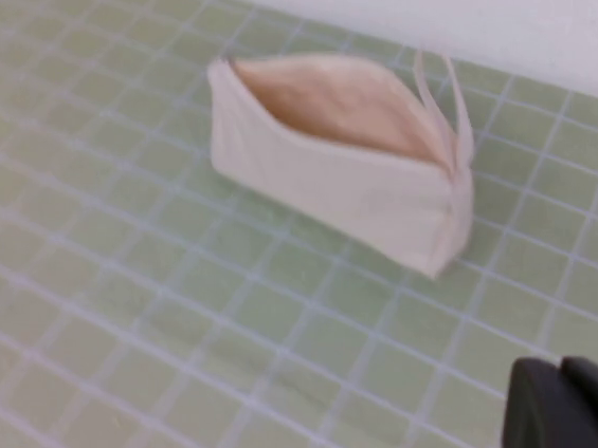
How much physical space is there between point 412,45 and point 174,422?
39.2 cm

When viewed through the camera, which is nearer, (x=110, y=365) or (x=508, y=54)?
(x=110, y=365)

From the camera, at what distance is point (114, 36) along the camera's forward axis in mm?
612

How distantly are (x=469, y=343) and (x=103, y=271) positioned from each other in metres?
0.259

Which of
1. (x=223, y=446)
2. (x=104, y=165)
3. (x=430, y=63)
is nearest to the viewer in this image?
(x=223, y=446)

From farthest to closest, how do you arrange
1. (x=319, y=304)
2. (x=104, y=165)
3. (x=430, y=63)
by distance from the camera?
(x=430, y=63)
(x=104, y=165)
(x=319, y=304)

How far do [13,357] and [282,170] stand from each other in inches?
8.49

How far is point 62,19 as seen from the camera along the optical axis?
0.628 meters

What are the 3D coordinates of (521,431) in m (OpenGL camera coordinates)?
(0.037, -0.034, -0.106)

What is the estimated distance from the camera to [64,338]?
43.1cm

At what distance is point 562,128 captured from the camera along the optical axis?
524 mm

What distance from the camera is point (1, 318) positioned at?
1.446 ft

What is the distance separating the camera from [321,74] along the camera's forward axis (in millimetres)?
439

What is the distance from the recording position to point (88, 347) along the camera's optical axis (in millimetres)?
427

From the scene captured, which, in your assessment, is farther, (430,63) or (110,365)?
(430,63)

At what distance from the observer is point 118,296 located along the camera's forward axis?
44.8cm

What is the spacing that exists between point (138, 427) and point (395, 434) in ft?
0.519

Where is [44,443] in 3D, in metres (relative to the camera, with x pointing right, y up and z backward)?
(-0.155, -0.134, -0.393)

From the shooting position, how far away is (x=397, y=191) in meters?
0.390

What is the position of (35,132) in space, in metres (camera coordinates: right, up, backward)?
(-0.221, 0.077, -0.545)

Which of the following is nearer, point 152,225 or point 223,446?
point 223,446

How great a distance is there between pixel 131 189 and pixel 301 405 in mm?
216

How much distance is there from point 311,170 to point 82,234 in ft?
0.618
